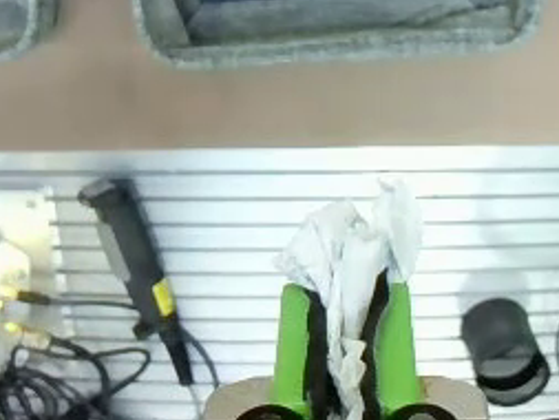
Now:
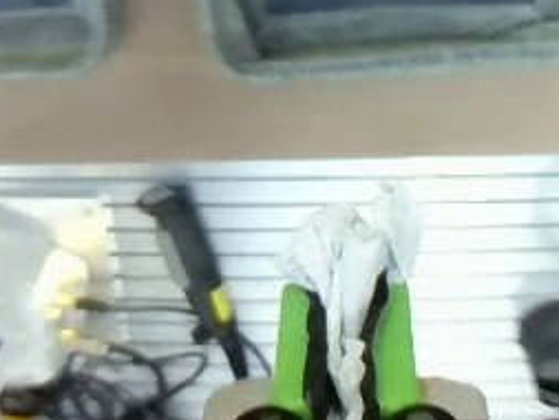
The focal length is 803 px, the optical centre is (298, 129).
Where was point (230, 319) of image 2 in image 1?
[172, 315]
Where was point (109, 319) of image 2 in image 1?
[52, 313]
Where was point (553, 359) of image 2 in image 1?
[496, 358]
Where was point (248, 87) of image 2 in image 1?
[177, 72]
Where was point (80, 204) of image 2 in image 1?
[24, 197]
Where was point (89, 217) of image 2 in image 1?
[32, 210]
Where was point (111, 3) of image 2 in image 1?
out of view
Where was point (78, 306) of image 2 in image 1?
[20, 299]
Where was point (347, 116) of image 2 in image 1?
[282, 105]
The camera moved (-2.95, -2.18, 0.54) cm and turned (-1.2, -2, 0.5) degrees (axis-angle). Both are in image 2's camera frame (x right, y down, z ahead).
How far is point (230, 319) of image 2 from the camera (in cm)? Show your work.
In image 1: (172, 315)
Lens distortion: small
With the camera's turn undone = (172, 315) rotated by (1.2, 2, -0.5) degrees = (203, 297)
Shift in x = 203 - 230 = -27 px
Pixels from centre = 203 - 298 = -95 px
Depth = (focal length * move right - pixels from centre * move ahead) / shift = (803 * (-2.95) - (-95) * 0.54) / (-27) = (-2368.85 - (-51.3)) / (-27) = -2317.55 / (-27) = 85.8 cm
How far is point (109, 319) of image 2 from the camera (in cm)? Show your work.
In image 1: (52, 313)
Lens distortion: too large to triangulate
Estimated depth ~ 85.9 cm
